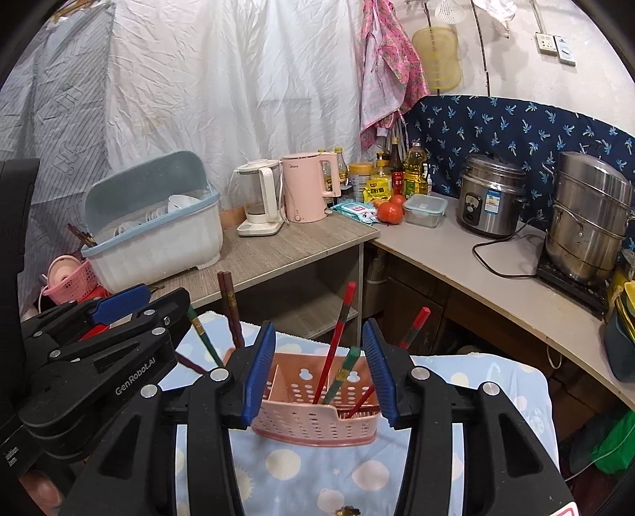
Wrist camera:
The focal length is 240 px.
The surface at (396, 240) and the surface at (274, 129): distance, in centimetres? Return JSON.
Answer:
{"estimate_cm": 60.3}
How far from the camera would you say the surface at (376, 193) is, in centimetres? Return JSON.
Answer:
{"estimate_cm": 91.0}
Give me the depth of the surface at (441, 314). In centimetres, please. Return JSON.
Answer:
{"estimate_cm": 75.9}
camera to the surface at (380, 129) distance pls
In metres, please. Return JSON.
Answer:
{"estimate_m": 1.031}
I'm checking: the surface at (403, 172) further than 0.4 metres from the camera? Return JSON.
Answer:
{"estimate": true}
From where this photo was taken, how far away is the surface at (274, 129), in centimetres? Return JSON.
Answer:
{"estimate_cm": 81.7}
